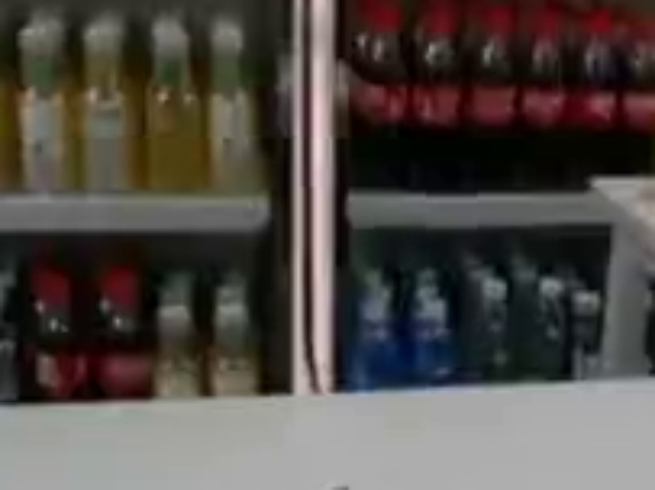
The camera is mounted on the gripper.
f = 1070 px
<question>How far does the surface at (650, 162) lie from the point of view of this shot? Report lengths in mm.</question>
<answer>1432</answer>
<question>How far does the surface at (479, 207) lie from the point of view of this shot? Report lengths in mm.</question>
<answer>1371</answer>
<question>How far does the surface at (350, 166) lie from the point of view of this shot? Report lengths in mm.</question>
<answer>1322</answer>
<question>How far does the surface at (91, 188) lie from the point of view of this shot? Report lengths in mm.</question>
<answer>1365</answer>
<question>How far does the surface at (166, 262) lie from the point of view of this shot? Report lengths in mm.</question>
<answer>1559</answer>
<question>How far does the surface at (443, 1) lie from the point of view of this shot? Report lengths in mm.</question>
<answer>1470</answer>
